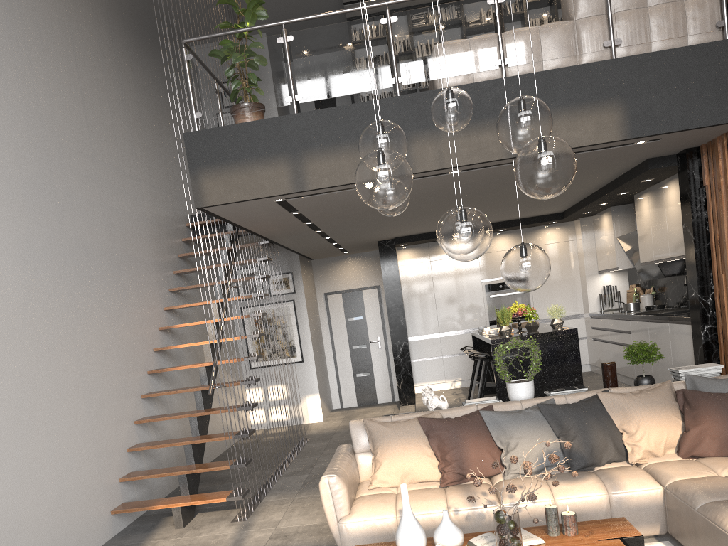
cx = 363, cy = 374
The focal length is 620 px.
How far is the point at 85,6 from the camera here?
619 centimetres

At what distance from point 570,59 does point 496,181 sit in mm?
1212

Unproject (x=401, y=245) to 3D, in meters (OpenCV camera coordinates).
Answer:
(0.57, -1.95, 9.43)

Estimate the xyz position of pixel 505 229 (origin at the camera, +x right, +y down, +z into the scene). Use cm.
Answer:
(209, -214, 920)

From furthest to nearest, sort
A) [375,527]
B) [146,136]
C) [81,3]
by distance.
[146,136], [81,3], [375,527]

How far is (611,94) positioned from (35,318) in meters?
4.68

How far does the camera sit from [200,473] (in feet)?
19.4

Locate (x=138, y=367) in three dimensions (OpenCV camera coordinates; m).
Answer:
(-2.29, -0.06, 6.30)

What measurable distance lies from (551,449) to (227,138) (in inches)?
136

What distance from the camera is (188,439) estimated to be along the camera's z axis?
5.88 metres

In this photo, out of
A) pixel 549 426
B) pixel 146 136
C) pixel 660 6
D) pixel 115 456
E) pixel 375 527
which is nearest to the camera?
pixel 375 527

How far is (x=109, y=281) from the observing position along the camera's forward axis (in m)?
5.94

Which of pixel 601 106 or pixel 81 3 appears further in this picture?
pixel 81 3

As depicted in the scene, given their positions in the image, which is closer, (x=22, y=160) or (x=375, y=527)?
(x=375, y=527)

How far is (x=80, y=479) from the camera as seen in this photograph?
5025 mm

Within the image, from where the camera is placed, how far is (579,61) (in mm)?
4844

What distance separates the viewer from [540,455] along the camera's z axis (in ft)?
13.8

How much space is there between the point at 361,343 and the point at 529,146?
28.0 feet

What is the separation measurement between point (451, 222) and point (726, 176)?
3641mm

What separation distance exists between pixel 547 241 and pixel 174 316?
18.3ft

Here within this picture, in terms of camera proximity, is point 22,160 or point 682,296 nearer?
point 22,160

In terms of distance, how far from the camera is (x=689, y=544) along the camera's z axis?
11.4 ft

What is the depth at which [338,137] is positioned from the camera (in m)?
4.92
